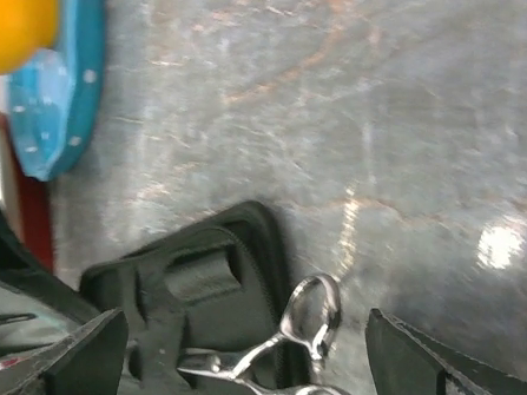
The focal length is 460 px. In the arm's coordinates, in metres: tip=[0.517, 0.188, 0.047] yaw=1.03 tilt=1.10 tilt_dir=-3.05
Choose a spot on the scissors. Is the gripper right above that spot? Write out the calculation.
Scissors: at (225, 366)
Going straight down, the gripper lands at: (319, 309)
Offset right in the picture ≈ -0.047 m
Offset up in the picture ≈ -0.031 m
Picture right, in the arm's axes = (cos(yaw), sin(yaw)) = (cos(1.03), sin(1.03)) = (0.515, 0.857)
Picture up, in the arm's axes = (-sin(yaw), cos(yaw)) = (-0.857, 0.515)
Move = offset right * picture right + offset up * picture up = -0.047 * (0.515, 0.857) + (-0.031) * (-0.857, 0.515) = (0.002, -0.056) m
Goal = tip + move = (0.517, 0.188) + (0.002, -0.056) = (0.519, 0.132) m
Distance to move = sqrt(0.002^2 + (-0.056)^2) = 0.056 m
Lined up (within 0.02 m)? 0.056 >= 0.02, so no
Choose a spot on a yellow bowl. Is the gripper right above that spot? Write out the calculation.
Yellow bowl: at (5, 14)
Going straight down, the gripper lands at: (319, 309)
Offset right in the picture ≈ -0.232 m
Offset up in the picture ≈ 0.174 m
Picture right, in the arm's axes = (cos(yaw), sin(yaw)) = (cos(1.03), sin(1.03)) = (0.515, 0.857)
Picture up, in the arm's axes = (-sin(yaw), cos(yaw)) = (-0.857, 0.515)
Move = offset right * picture right + offset up * picture up = -0.232 * (0.515, 0.857) + 0.174 * (-0.857, 0.515) = (-0.269, -0.109) m
Goal = tip + move = (0.517, 0.188) + (-0.269, -0.109) = (0.248, 0.079) m
Distance to move = sqrt((-0.269)^2 + (-0.109)^2) = 0.290 m
Lined up (within 0.02 m)? 0.290 >= 0.02, so no
